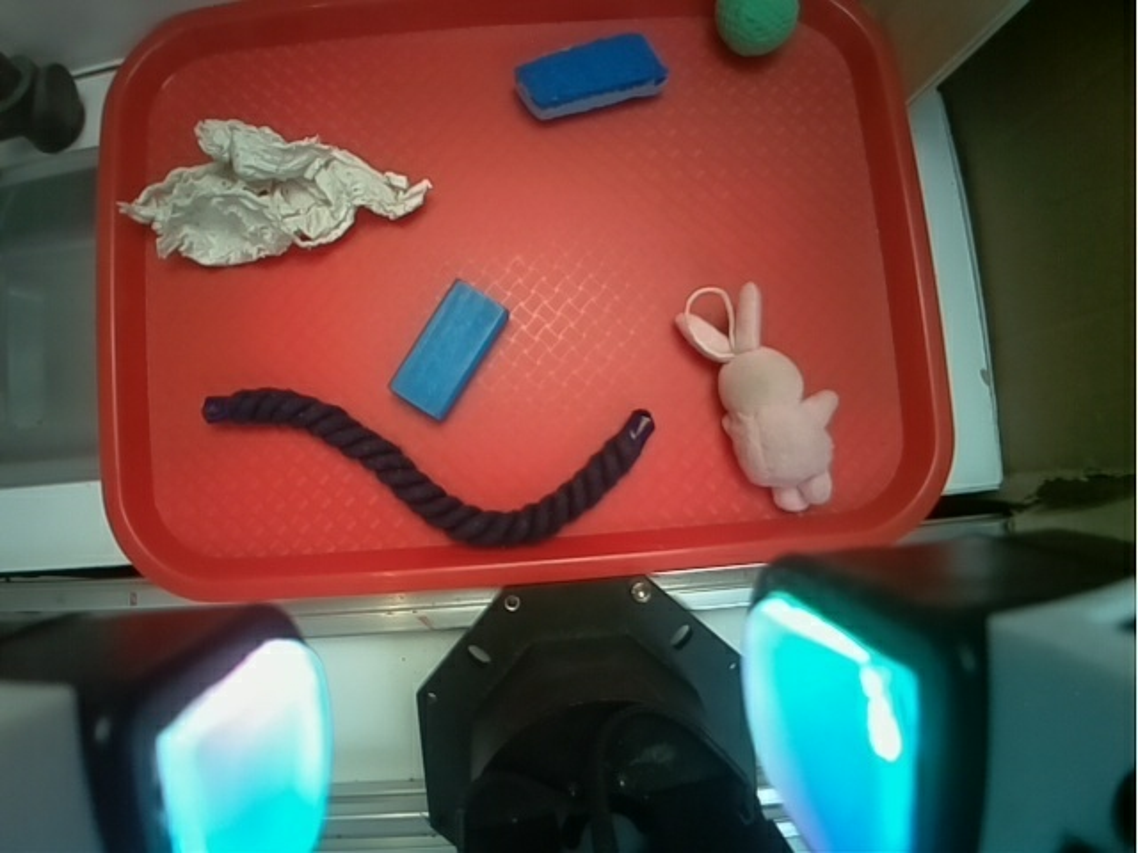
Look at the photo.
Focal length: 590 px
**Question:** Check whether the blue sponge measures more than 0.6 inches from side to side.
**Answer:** Yep

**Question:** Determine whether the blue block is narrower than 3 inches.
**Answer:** Yep

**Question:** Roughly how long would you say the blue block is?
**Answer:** Approx. 2.4 inches

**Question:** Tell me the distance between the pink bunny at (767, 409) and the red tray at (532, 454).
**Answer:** Approx. 4.3 inches

